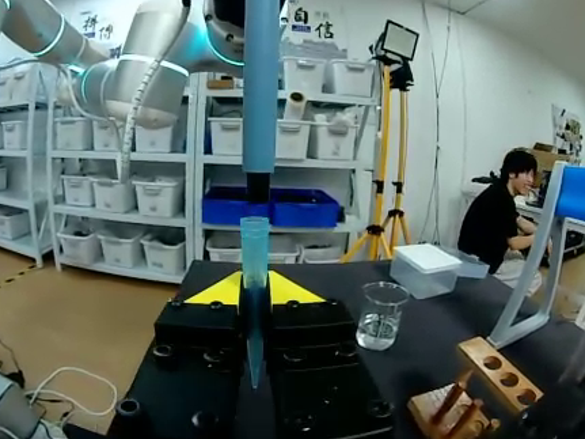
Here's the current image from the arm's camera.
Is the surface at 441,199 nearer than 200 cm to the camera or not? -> No.
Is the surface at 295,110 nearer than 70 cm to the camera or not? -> No.
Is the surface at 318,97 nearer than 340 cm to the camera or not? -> Yes.
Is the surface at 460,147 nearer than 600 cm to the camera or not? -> Yes.
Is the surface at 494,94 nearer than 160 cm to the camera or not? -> No.
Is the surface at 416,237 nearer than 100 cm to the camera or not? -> No.
